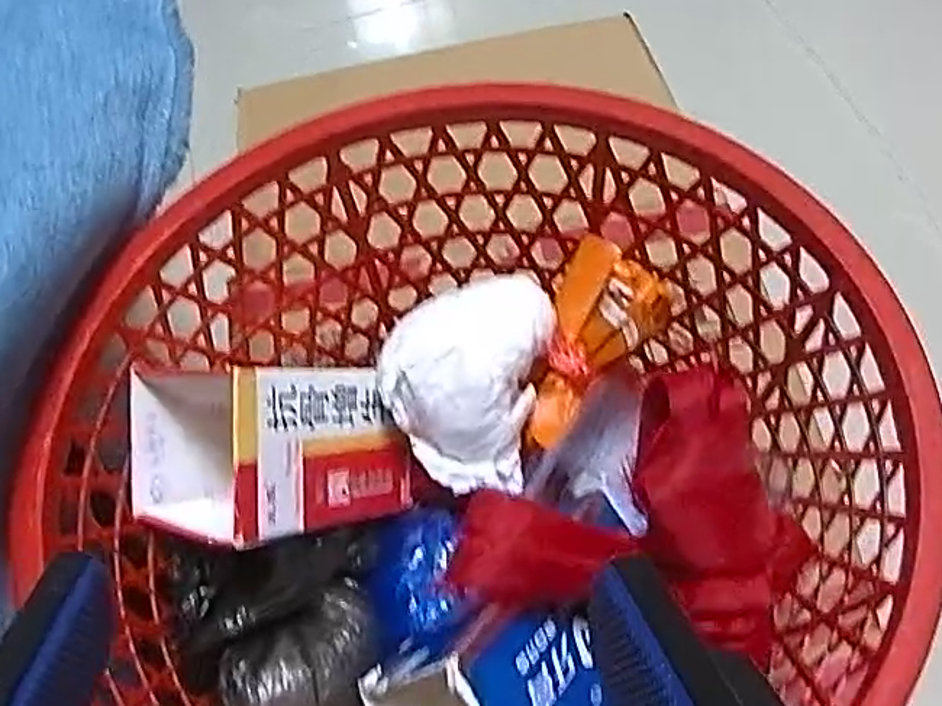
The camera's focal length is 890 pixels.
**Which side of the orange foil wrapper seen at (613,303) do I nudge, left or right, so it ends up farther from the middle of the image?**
left

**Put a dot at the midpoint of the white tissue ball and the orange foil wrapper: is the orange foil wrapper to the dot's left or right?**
right

